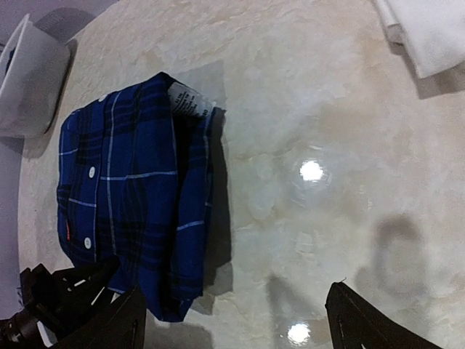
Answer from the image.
In the camera view, which horizontal direction from the white printed label is the gripper in?
Right.
Up or down in the image: which way must the plaid shirt at (134, 189) move to reach the white printed label?
Up.
Do your fingertips sit right of the plaid shirt at (134, 189)? Answer yes or no.
Yes.
Say the robot moves its gripper 0.09 m forward in the direction it's pointing. Would the fingertips end up short of where they'd be level with the plaid shirt at (134, 189)? Answer yes or no.
Yes.
